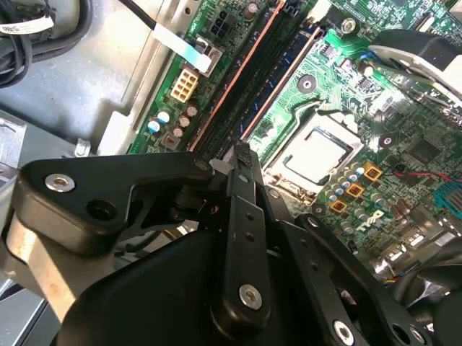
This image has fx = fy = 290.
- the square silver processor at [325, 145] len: 6.4 centimetres
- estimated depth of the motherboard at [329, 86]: 18.5 centimetres
